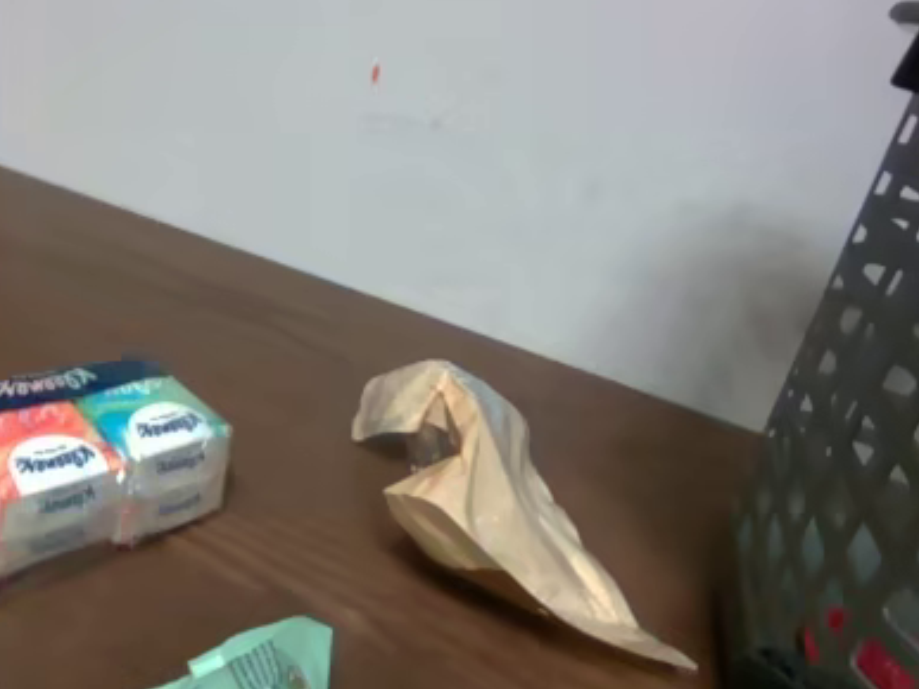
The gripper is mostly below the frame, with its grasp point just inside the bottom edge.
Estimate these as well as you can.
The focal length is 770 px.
In this wrist-cam shot, is the beige packet on the left or the right side of the fingers?
Right.
Project the fingertip-to-beige packet vector onto the approach axis: how long is it? No need to be exact.
22 centimetres.
